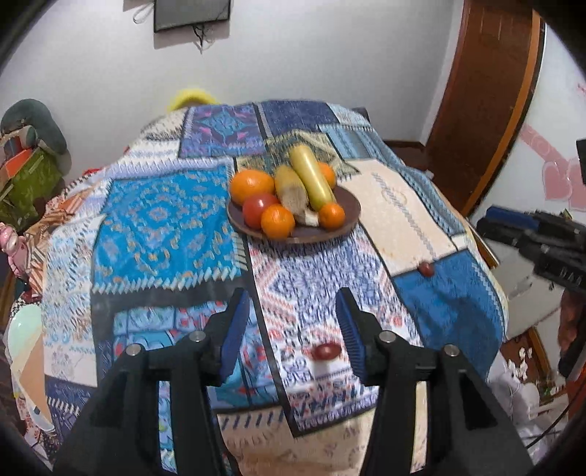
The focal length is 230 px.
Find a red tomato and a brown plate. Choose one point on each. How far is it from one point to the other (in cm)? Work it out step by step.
Red tomato: at (253, 207), depth ≈ 26.4 cm
Brown plate: at (322, 235), depth ≈ 25.8 cm
Offset in the image plane ≈ 8.8 cm
Depth offset = 26.4 − 25.8 = 0.6 cm
Straight-line distance = √(offset in the image plane² + depth offset²) = √(8.8² + 0.6²) = 8.8 cm
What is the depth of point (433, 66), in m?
1.262
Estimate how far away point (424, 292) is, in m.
0.262
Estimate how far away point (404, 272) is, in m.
0.278
